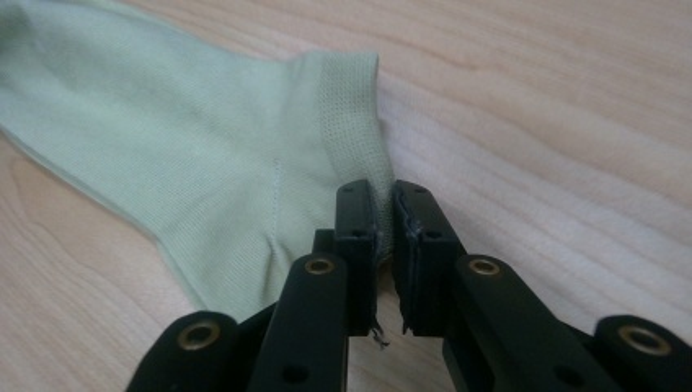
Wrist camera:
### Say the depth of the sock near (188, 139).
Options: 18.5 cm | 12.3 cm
12.3 cm

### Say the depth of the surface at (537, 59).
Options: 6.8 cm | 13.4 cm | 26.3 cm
13.4 cm

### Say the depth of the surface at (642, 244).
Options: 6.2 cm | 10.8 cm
10.8 cm

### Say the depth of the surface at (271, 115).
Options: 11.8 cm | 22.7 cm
11.8 cm

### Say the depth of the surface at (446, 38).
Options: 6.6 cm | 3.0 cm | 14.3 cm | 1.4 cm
14.3 cm

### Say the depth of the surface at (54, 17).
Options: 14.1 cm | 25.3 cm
14.1 cm

